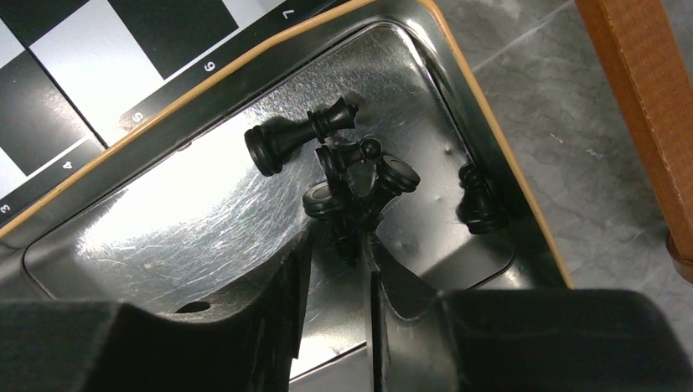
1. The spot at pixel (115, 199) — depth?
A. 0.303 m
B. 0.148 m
B
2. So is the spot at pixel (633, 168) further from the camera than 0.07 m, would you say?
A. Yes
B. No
A
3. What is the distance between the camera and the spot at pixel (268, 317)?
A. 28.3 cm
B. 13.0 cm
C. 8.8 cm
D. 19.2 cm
C
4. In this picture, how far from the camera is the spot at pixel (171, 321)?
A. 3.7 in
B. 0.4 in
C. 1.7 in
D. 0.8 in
C
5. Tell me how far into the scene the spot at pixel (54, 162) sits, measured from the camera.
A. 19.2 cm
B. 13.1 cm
B
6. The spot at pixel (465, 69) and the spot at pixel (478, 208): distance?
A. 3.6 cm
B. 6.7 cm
B
